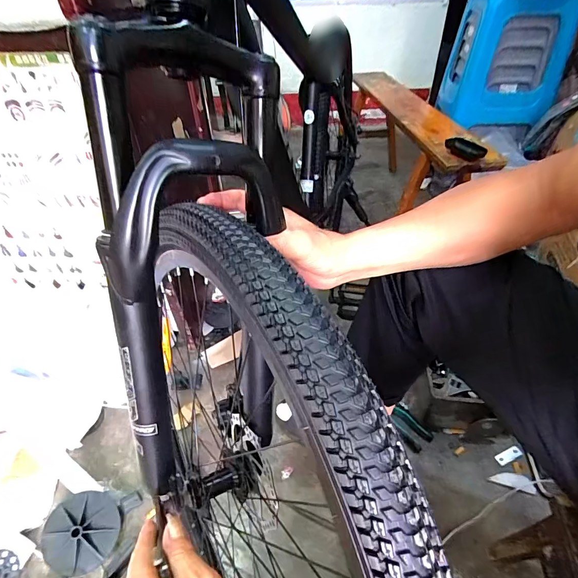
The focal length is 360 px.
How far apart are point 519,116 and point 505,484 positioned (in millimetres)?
1377

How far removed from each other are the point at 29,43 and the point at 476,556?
43.57 inches

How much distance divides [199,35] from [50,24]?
330mm

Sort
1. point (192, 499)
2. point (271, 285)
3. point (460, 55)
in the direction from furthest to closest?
point (460, 55) → point (192, 499) → point (271, 285)

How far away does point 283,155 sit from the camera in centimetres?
54.7

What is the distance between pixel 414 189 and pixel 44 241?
98.7 centimetres

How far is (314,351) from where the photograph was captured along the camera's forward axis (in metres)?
0.192

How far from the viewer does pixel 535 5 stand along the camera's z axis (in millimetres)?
1285

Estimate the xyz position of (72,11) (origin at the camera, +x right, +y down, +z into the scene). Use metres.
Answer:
(-0.259, -0.327, 0.463)

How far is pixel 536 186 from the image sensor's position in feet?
1.204

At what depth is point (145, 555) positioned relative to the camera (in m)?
0.263

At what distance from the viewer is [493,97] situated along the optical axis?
4.745ft

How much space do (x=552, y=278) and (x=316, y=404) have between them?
36.3 centimetres

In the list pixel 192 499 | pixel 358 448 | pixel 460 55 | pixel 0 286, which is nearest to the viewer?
pixel 358 448

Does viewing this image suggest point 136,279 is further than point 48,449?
No

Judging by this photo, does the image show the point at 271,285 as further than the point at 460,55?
No

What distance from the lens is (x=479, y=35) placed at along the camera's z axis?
135.2 centimetres

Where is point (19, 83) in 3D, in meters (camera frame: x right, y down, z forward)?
(-0.453, -0.339, 0.640)

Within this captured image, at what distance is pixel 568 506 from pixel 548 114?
4.803 ft

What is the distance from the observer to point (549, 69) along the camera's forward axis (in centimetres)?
137.8

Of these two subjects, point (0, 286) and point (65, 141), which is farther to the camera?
point (0, 286)

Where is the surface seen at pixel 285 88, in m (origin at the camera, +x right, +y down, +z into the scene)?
(-0.020, -1.199, 2.295)

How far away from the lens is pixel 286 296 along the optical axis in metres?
0.213
